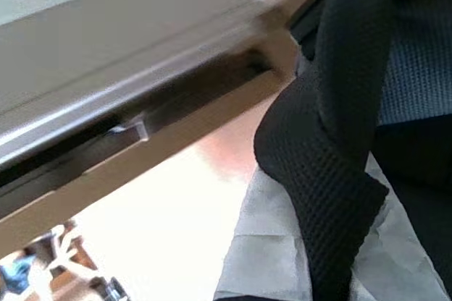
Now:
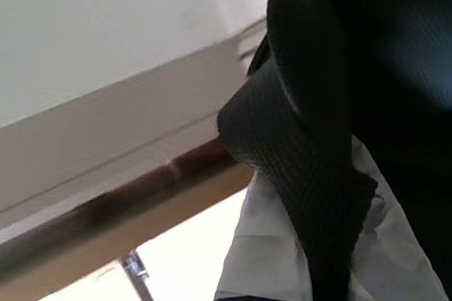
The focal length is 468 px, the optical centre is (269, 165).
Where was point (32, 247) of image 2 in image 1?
[46, 170]
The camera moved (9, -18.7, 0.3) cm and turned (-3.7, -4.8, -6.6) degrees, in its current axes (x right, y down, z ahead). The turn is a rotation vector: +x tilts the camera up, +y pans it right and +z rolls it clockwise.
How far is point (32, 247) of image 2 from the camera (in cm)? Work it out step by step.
In image 1: (46, 170)
Lens distortion: small
Without the rotation = (46, 170) rotated by (3.7, 4.8, 6.6) degrees = (94, 118)
Parallax in y = 118 - 247 = -129 px
Pixels from centre = 118 - 165 = -47 px
Depth = (focal length × move down - pixels from centre × move ahead) / parallax = (468 × (-18.7) - (-47) × 0.3) / (-129) = (-8751.6 - (-14.1)) / (-129) = -8737.5 / (-129) = 67.7 cm
